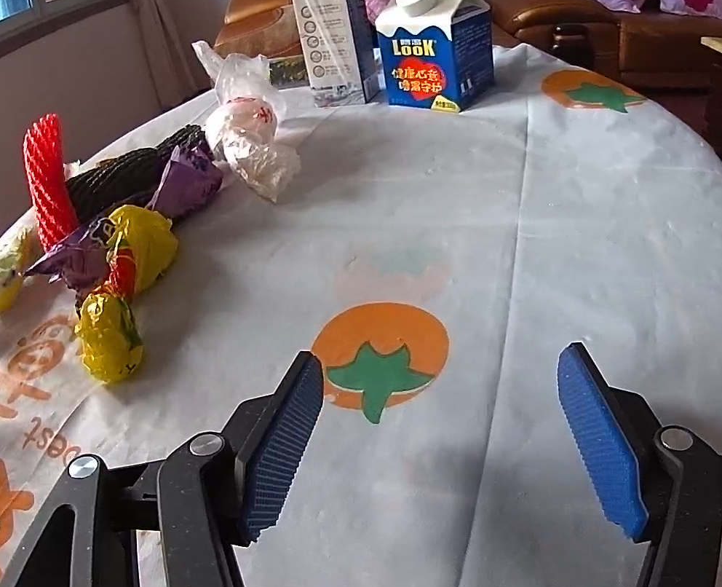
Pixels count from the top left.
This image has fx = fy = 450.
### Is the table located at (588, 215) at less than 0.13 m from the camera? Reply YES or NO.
NO

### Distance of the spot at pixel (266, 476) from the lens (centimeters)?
8 cm

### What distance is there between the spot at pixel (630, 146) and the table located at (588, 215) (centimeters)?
8 cm

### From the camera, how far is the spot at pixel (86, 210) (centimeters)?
27 cm

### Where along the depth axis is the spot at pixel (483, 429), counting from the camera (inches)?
5 in

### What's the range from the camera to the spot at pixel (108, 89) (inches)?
74 in

